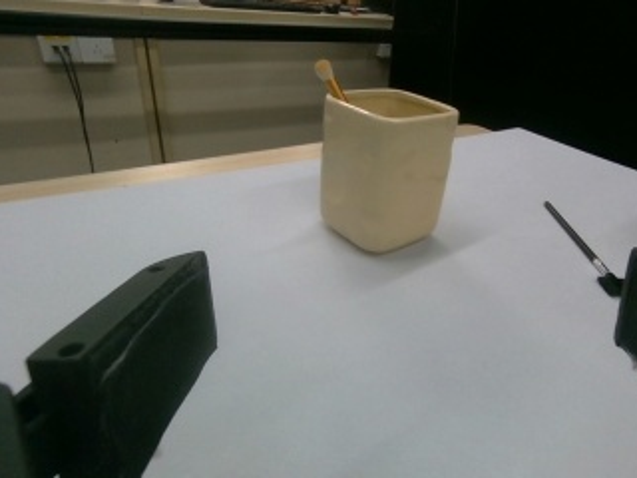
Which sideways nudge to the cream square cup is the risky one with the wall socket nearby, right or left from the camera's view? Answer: Left
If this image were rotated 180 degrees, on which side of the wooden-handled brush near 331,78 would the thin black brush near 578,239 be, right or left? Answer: Left
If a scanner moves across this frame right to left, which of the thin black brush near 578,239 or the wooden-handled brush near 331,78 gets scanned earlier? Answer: The thin black brush
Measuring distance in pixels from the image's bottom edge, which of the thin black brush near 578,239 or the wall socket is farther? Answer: The wall socket
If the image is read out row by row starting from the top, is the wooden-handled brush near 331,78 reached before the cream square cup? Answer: Yes
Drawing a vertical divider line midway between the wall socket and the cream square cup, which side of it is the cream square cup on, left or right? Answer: Right
